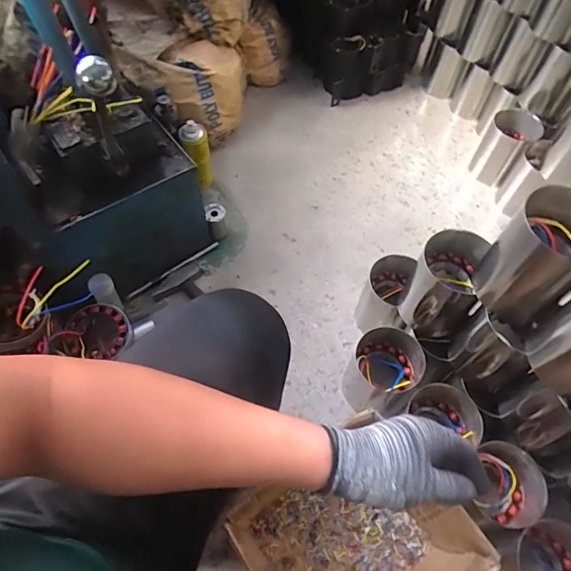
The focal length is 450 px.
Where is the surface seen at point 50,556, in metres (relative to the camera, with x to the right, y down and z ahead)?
(-0.173, 0.200, 0.332)

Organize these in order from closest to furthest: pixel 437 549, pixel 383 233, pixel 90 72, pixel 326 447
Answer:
pixel 90 72 → pixel 326 447 → pixel 437 549 → pixel 383 233

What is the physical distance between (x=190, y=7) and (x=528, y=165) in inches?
35.48

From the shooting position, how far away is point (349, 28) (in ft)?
4.038

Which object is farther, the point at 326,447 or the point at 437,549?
the point at 437,549

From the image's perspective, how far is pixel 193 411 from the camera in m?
0.371

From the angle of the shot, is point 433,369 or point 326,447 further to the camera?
point 433,369

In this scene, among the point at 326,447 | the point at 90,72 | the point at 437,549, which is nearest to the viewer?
the point at 90,72

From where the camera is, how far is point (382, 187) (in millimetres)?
1177

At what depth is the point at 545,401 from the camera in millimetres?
659

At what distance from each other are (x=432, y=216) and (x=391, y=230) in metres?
0.132

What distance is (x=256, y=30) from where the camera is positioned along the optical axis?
1.204 m

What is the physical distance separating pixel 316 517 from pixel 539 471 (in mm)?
377

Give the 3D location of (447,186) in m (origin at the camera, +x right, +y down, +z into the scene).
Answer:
(0.434, -0.265, 1.204)

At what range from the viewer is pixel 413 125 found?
1.318m

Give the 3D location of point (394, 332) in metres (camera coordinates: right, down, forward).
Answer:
(0.202, 0.086, 0.838)

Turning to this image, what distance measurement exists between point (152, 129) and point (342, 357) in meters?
0.592

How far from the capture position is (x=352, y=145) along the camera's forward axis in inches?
49.88

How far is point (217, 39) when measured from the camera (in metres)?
1.148

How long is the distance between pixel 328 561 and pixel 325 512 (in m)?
0.073

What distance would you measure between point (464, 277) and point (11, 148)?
2.737ft

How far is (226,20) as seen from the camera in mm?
1126

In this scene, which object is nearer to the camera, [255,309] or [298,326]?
[255,309]
